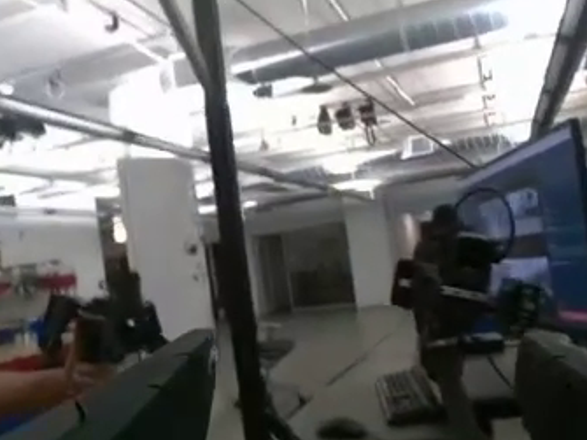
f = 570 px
The spot at (x=23, y=237) appears at a camera distance of 5.27 m.
Going straight from the spot at (x=395, y=209) to the spot at (x=23, y=237) covers 3.50 m.
Looking through the camera, the spot at (x=512, y=304) is about 0.69 m away.
A string stretched from the spot at (x=323, y=309) to the spot at (x=361, y=214) would measure 1.03 m.
In the real scene, the spot at (x=363, y=86) and the spot at (x=512, y=304) are separated by 4.76 m, point to point.
Relative to the camera, the spot at (x=361, y=214) sits at a depth of 5.64 m.
In this image, the depth of the spot at (x=395, y=209) is roughly 5.63 m.
The camera sees the spot at (x=58, y=255) at a depth of 5.38 m.
